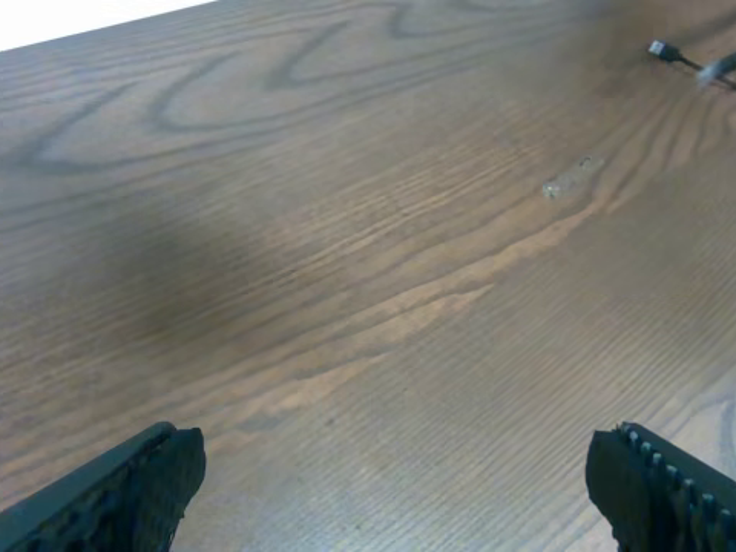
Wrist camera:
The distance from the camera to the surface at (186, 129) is 39.3 centimeters.
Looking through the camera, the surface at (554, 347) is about 37.0 centimeters away.
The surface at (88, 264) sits 33.6 centimeters from the camera.
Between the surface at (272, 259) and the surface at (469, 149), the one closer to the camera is the surface at (272, 259).
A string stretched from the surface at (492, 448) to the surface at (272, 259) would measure 20.1 centimeters.
